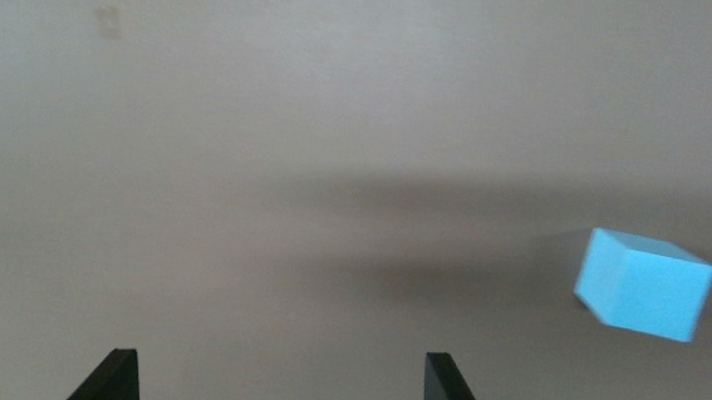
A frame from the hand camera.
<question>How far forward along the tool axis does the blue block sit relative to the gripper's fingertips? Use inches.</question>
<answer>7.3</answer>
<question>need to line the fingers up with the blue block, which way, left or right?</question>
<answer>right</answer>
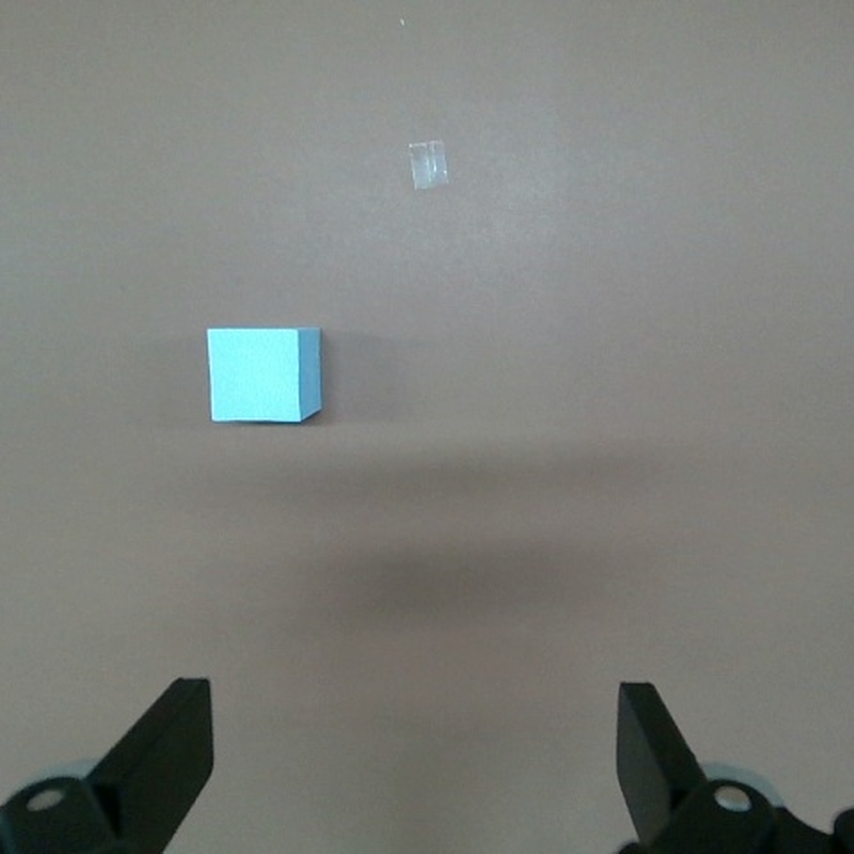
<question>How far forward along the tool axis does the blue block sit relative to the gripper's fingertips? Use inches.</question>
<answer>11.2</answer>
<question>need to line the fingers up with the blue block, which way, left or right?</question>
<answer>left</answer>
